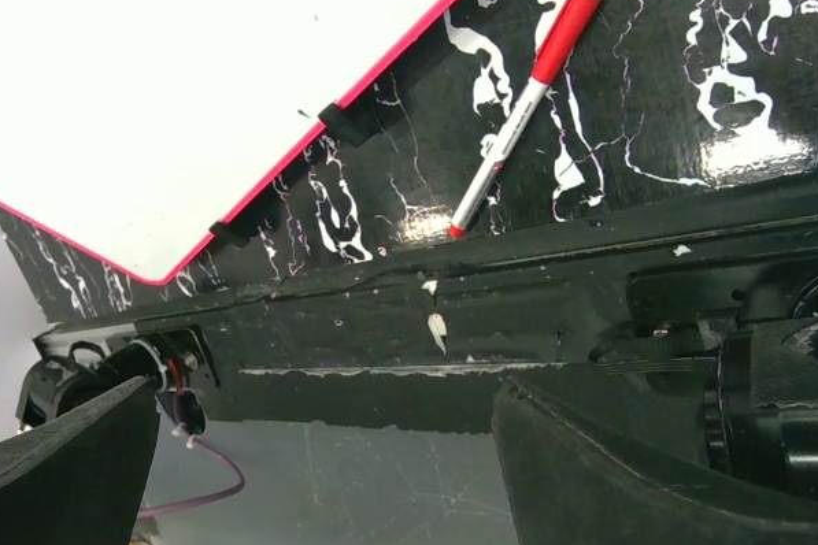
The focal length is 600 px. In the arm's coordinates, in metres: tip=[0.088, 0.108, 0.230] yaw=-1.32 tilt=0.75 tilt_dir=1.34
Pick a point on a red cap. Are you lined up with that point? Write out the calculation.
Red cap: at (578, 10)
Going straight down, the gripper lands at: (591, 168)
Error right in the picture ≈ -0.018 m
Error up in the picture ≈ 0.071 m
Picture right, in the arm's axes = (cos(yaw), sin(yaw)) = (cos(-1.32), sin(-1.32)) = (0.248, -0.969)
Picture up, in the arm's axes = (-sin(yaw), cos(yaw)) = (0.969, 0.248)
Move = error right × picture right + error up × picture up = -0.018 × (0.248, -0.969) + 0.071 × (0.969, 0.248) = (0.064, 0.035) m
New position = tip + move = (0.088, 0.108) + (0.064, 0.035) = (0.152, 0.143) m
Distance to move = √(0.064² + 0.035²) = 0.073 m
Lined up (within 0.02 m)? 0.073 ≥ 0.02, so no
